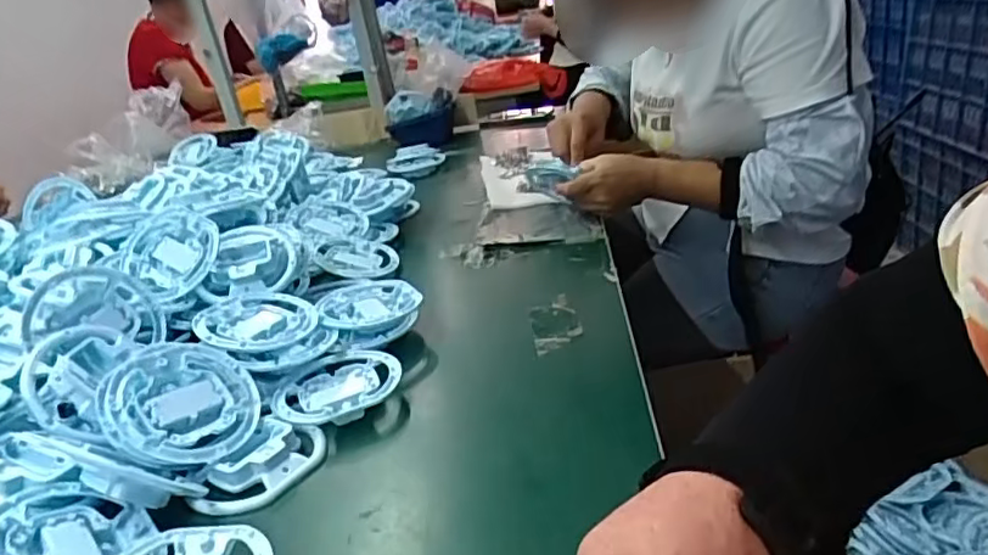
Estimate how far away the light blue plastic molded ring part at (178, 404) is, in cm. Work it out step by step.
Opposite edges: (95, 404), (261, 404)
Actual span ≈ 12.8 cm
Apparent span = 261 − 95 = 166 px
Focal length ≈ 710 px
Distance from the camera = focal length × actual span / apparent span = 710 × 12.8 / 166 = 54.7 cm
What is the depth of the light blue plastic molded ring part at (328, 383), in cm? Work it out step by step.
Opposite edges: (272, 413), (400, 362)
Actual span ≈ 11.6 cm
Apparent span = √((400 − 272)² + (413 − 362)²) = 138 px
Distance from the camera = focal length × actual span / apparent span = 710 × 11.6 / 138 = 59.7 cm
